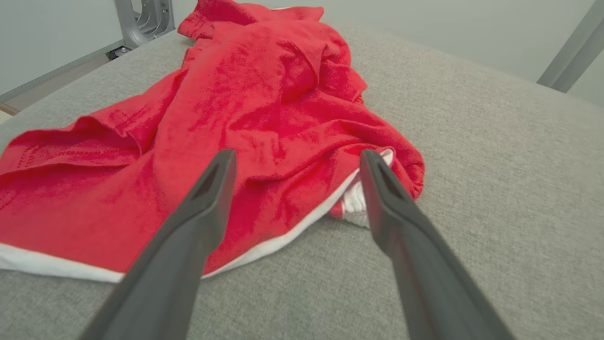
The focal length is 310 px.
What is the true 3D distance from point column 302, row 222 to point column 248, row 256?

0.03 m

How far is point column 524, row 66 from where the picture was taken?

0.63 m

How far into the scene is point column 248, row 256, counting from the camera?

0.16 m

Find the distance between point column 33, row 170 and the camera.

0.17 m

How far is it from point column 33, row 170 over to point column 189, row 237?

0.16 m

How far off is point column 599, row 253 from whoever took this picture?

0.20 m

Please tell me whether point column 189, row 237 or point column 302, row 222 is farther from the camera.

point column 302, row 222

